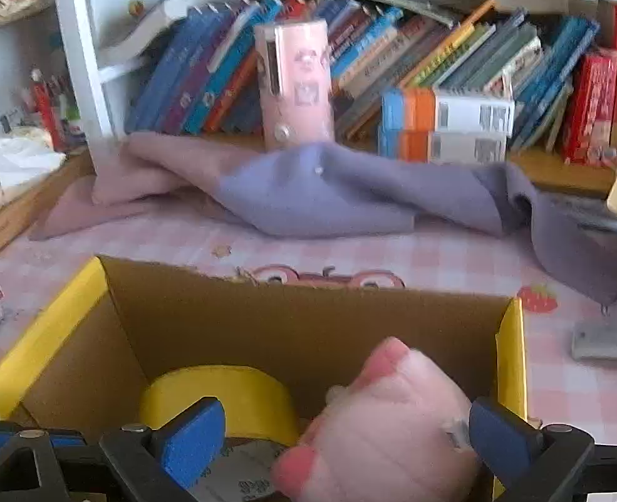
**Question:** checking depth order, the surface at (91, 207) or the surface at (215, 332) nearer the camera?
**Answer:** The surface at (215, 332).

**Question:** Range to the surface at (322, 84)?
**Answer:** 0.510 metres.

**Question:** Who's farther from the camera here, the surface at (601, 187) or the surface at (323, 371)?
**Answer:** The surface at (601, 187).

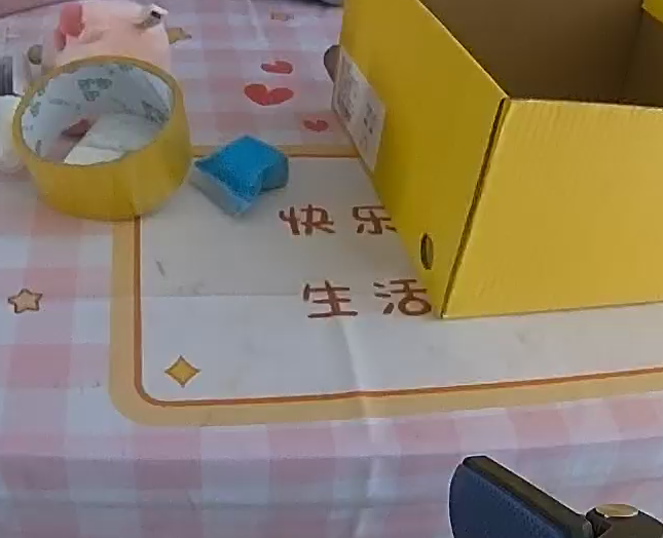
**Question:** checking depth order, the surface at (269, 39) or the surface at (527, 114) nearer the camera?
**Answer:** The surface at (527, 114).

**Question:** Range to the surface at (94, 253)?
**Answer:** 0.370 metres.

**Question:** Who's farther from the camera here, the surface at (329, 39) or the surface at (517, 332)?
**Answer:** The surface at (329, 39).

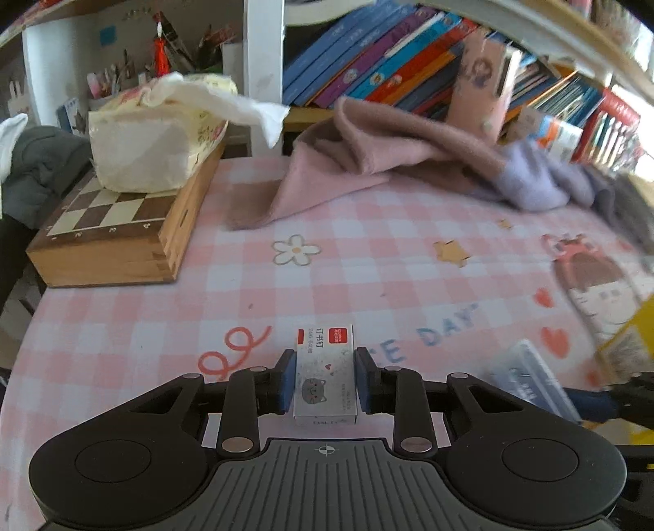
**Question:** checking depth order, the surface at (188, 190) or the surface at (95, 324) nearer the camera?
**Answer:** The surface at (95, 324).

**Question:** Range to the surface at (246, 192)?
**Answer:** 0.290 metres.

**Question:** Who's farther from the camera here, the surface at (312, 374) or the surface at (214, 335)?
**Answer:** The surface at (214, 335).

